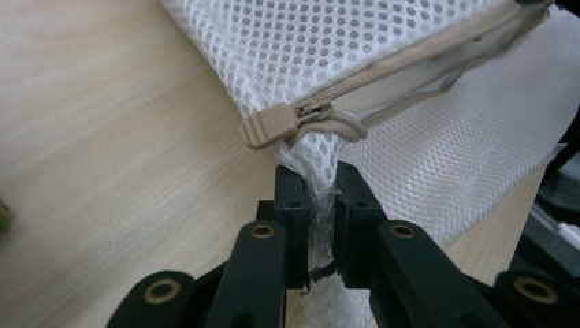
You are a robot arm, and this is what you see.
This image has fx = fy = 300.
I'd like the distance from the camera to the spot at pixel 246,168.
14.6 centimetres
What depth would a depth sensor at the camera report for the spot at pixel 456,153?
16.2 centimetres
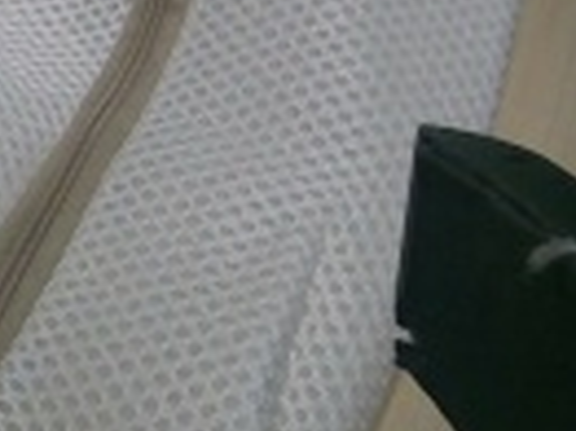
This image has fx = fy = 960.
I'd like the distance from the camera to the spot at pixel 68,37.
22.8 centimetres
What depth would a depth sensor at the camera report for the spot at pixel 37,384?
18.6 centimetres
